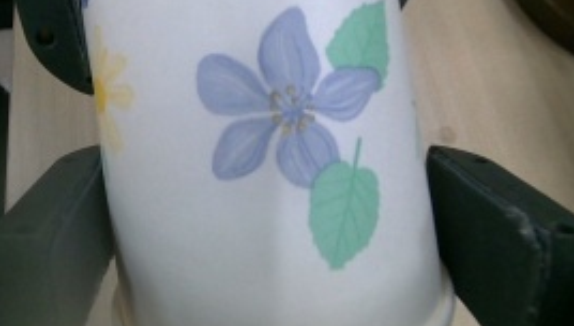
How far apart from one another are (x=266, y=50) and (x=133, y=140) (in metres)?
0.021

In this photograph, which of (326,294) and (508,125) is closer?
(326,294)

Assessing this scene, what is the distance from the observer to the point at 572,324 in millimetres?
66

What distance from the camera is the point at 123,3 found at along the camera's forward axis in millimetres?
57

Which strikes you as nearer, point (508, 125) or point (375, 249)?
point (375, 249)

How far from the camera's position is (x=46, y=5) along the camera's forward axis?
6.9 cm

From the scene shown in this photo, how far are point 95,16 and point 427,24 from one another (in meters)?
0.147

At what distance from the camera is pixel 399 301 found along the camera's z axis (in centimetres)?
6.6

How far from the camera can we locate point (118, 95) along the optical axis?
60 mm

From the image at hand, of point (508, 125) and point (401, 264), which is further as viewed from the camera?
point (508, 125)

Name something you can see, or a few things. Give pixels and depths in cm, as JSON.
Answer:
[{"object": "cup", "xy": [277, 123], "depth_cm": 5.6}]

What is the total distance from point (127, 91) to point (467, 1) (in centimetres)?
16.5

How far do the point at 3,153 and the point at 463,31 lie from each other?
0.218m

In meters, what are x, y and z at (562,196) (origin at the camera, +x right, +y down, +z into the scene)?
(0.088, 0.010, 0.162)

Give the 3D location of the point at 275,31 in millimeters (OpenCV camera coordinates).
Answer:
(-2, -16, 55)

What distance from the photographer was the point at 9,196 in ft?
0.466

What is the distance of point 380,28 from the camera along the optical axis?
0.204 feet

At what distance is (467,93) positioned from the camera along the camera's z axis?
0.566 ft
